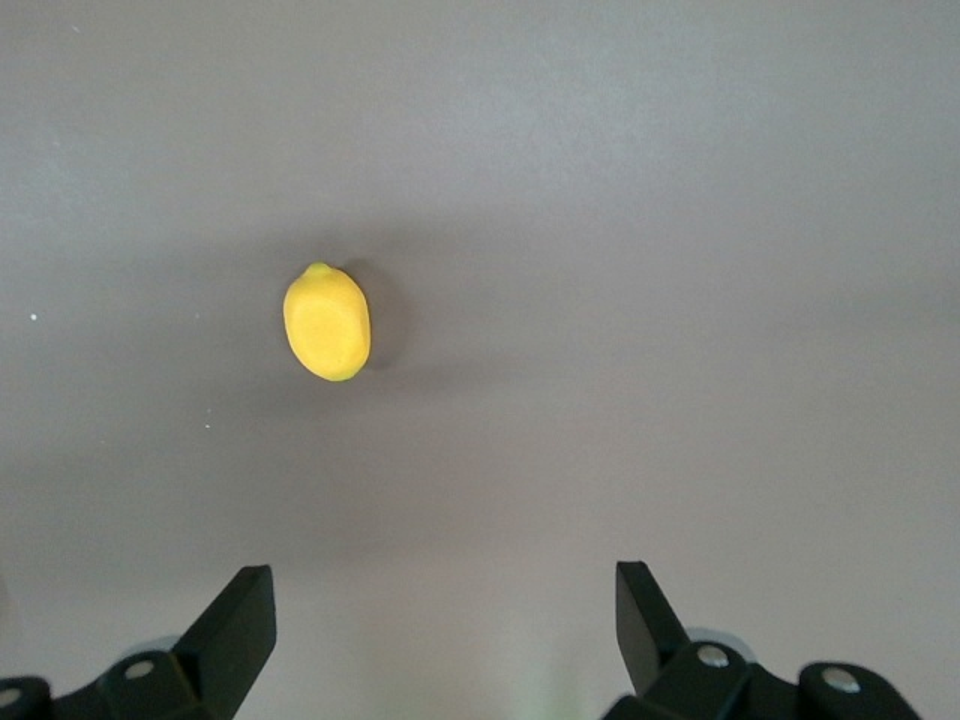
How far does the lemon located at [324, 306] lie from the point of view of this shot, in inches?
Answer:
16.3 inches
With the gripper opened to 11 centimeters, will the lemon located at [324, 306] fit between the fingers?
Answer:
Yes
